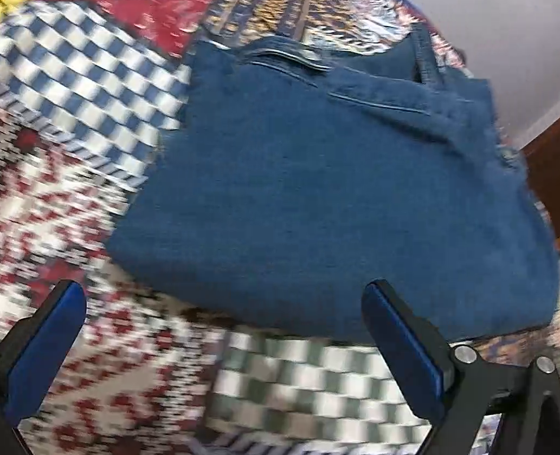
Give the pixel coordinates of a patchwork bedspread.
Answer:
(49, 143)

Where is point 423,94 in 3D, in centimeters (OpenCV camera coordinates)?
(13.4, -11.4, 26.4)

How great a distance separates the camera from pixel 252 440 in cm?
15.6

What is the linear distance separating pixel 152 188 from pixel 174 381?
0.12 metres

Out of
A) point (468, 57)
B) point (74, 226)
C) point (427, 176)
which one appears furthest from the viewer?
point (468, 57)

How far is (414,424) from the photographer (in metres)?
0.17

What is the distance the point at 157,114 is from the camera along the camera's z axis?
0.23m

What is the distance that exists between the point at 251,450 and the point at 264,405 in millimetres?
28

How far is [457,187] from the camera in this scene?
26.3 centimetres

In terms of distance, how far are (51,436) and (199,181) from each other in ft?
0.59

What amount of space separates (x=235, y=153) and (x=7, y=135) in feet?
0.49

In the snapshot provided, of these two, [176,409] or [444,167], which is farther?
[444,167]

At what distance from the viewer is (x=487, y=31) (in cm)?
124.1

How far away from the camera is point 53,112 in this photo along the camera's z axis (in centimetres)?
17.4

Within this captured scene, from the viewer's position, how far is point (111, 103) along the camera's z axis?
20.2 cm

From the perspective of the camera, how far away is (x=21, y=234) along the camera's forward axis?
15.3cm

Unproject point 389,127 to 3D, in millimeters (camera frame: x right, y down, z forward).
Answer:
(91, -78, 253)

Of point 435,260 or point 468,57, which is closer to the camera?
point 435,260
